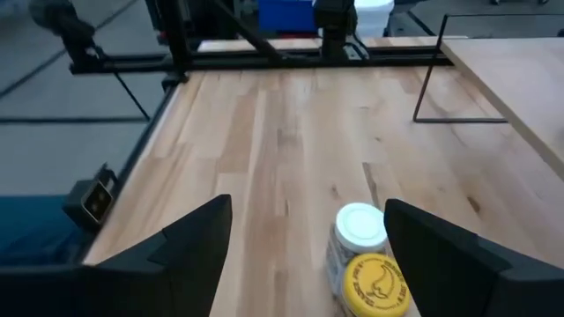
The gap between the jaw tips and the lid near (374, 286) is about 0.13 m.
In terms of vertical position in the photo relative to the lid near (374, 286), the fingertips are further up.
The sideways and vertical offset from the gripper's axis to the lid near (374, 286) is 0.06 m right and 0.10 m down.
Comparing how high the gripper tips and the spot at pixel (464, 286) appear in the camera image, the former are higher.
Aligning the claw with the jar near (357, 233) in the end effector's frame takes 0.05 m right and 0.08 m down.
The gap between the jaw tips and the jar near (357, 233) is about 0.14 m.
